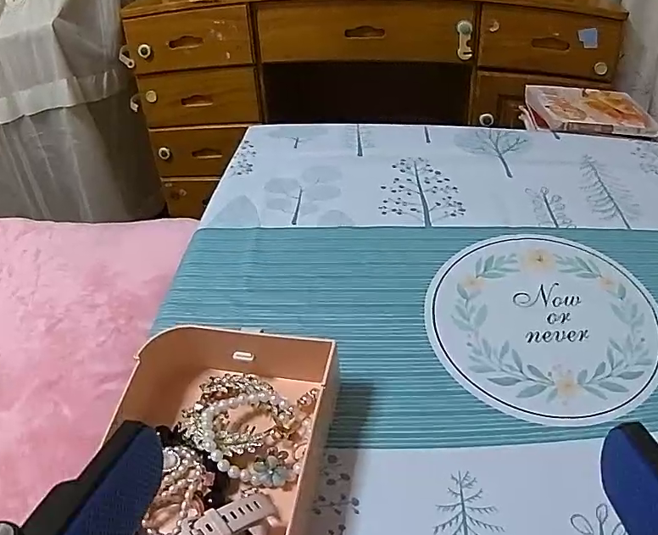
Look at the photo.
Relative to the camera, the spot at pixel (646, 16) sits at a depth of 899 mm.
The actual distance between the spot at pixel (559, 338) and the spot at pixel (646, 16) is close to 960 mm.
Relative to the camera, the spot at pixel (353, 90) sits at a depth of 1234 mm.
